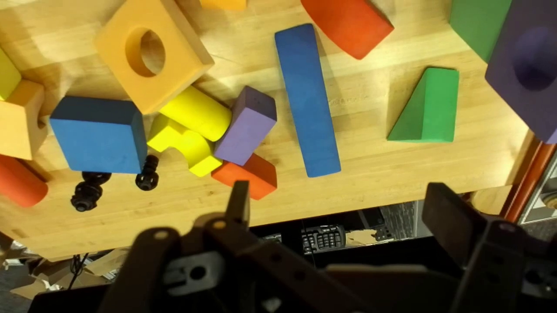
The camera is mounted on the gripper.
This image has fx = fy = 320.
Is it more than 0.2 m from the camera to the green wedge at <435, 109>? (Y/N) Y
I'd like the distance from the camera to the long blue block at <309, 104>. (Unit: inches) Measured from the camera, the long blue block at <309, 104> is 12.1 in away.
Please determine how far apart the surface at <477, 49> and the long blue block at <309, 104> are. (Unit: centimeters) The vector from the surface at <477, 49> to the long blue block at <309, 104> has a length of 14.4 cm.
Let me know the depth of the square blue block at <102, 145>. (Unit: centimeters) The distance from the camera to the square blue block at <102, 145> is 32.7 cm.
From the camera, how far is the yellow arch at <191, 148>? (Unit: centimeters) Relative to the camera, the yellow arch at <191, 148> sits at a depth of 35.2 cm.
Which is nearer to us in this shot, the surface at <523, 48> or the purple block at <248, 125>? Looking at the surface at <523, 48> and the purple block at <248, 125>, what sits nearer the lens is the surface at <523, 48>.
